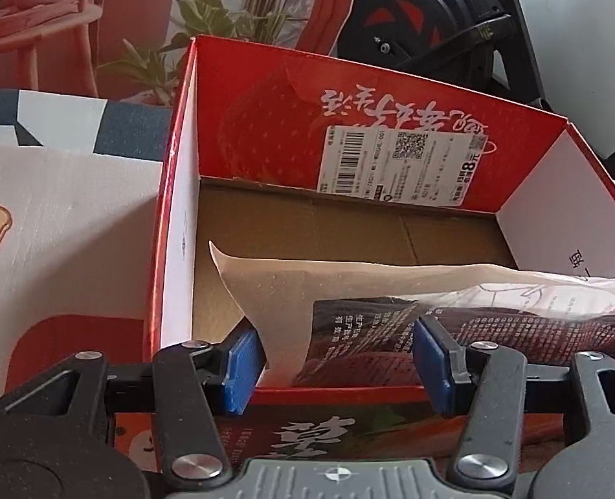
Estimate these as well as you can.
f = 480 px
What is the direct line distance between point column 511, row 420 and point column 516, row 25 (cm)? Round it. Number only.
104
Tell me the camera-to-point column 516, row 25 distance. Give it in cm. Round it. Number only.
88
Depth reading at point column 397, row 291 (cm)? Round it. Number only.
16
